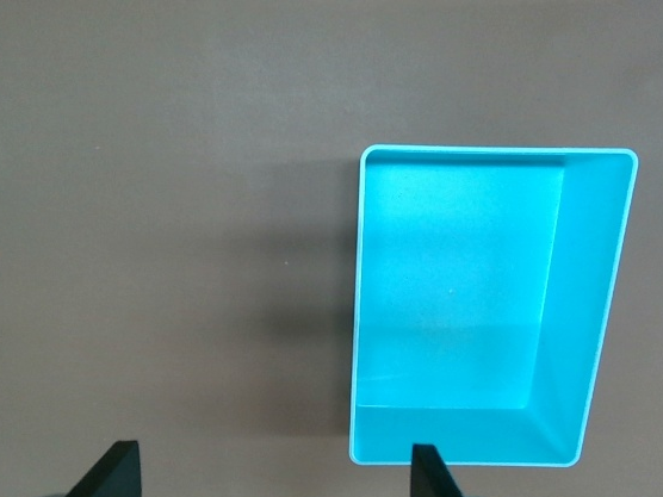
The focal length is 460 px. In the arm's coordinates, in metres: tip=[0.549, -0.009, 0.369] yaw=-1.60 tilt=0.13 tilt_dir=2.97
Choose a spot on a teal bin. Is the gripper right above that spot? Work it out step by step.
Teal bin: pixel (489, 244)
Spot straight below the gripper: (303, 262)
Offset right in the picture ≈ 0.210 m
Offset up in the picture ≈ 0.018 m
Picture right, in the arm's axes = (cos(yaw), sin(yaw)) = (cos(-1.60), sin(-1.60)) = (-0.029, -1.000)
Picture up, in the arm's axes = (-sin(yaw), cos(yaw)) = (1.000, -0.029)
Move = offset right × picture right + offset up × picture up = 0.210 × (-0.029, -1.000) + 0.018 × (1.000, -0.029) = (0.012, -0.211) m
Target = tip + move = (0.549, -0.009) + (0.012, -0.211) = (0.561, -0.220) m
Distance to move = √(0.012² + (-0.211)²) = 0.211 m
Lined up (within 0.02 m)? 0.211 ≥ 0.02, so no
